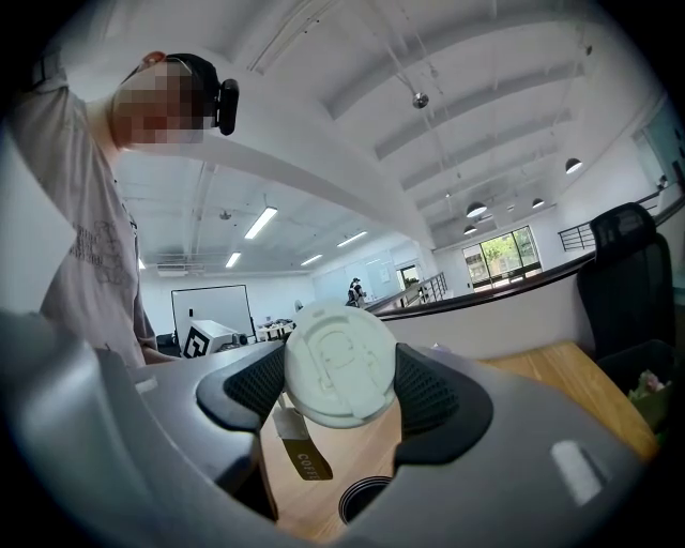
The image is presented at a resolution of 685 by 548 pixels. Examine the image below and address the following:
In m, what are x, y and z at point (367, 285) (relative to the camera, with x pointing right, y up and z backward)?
(0.950, -0.624, -5.727)

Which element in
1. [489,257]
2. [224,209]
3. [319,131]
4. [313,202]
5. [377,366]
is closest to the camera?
[377,366]

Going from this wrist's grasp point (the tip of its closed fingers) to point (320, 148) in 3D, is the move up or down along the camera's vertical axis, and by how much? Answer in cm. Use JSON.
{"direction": "up", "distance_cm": 133.3}

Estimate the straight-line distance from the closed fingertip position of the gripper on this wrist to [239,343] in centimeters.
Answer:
22.3

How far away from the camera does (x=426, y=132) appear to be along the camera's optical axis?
2.297m

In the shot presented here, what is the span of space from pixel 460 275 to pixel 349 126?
614.3cm

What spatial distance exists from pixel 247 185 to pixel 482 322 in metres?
3.694

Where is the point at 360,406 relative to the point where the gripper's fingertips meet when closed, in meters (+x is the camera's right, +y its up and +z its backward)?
(0.018, -0.028, 0.029)

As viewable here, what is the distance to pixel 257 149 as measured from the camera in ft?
2.830

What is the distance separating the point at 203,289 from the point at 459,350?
3.059m

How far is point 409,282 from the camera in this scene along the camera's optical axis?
5395 mm

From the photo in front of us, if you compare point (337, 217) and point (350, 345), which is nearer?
point (350, 345)

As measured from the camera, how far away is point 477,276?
508.9 cm

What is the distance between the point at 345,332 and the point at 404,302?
7.465ft

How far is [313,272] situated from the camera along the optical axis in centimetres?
650.8

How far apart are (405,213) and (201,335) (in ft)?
12.630

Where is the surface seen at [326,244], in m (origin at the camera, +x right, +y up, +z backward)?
(-0.548, 0.899, -6.140)

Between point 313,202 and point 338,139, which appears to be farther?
point 313,202

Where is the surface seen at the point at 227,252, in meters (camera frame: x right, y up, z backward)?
(-3.770, 0.524, -4.696)

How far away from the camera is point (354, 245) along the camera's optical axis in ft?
19.842

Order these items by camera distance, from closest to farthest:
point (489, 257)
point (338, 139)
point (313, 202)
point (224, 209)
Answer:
point (338, 139)
point (224, 209)
point (313, 202)
point (489, 257)

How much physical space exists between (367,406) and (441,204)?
20.468ft

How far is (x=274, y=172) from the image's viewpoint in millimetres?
1102

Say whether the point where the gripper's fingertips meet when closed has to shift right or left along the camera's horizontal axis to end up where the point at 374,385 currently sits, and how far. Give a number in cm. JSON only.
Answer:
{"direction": "right", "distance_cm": 2.6}

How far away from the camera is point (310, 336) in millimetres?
95

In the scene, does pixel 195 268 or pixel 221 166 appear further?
pixel 195 268

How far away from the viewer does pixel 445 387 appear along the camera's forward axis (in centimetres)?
4.8
